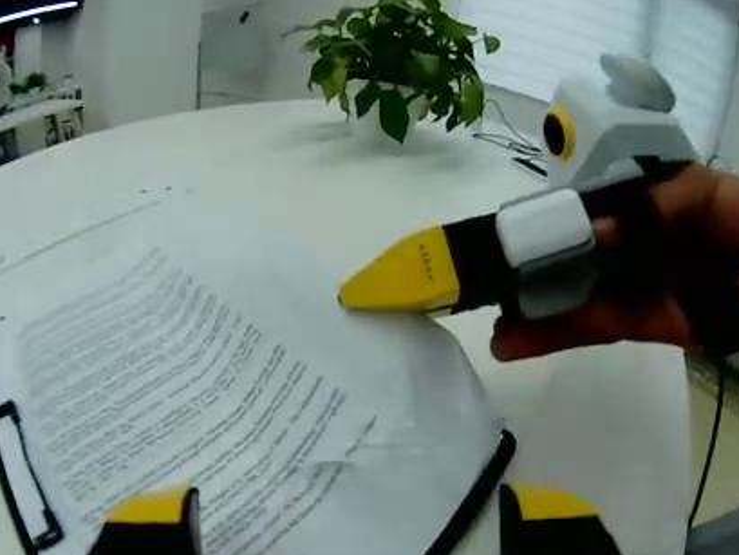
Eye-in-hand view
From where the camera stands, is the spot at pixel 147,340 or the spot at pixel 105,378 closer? the spot at pixel 105,378
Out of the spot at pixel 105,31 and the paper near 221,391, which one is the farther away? the spot at pixel 105,31
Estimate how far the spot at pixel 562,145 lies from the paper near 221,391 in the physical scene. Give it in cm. 21.6 cm
